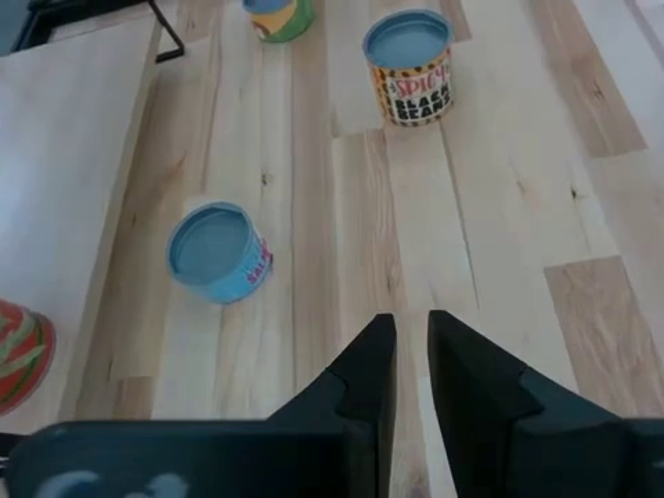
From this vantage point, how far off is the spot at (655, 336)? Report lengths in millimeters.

around 237 mm

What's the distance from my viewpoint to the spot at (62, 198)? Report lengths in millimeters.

around 361 mm

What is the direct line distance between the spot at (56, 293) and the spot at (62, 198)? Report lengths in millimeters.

around 86 mm

